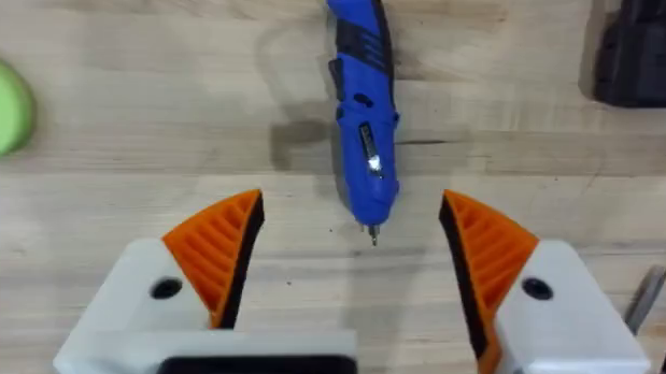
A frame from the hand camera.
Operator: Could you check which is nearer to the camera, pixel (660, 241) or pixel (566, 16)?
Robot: The nearer one is pixel (566, 16).
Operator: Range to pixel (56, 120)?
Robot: Estimated at 33 cm.
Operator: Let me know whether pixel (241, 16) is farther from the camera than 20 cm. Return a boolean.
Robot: True
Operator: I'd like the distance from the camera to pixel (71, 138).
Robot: I'd estimate 34 cm.
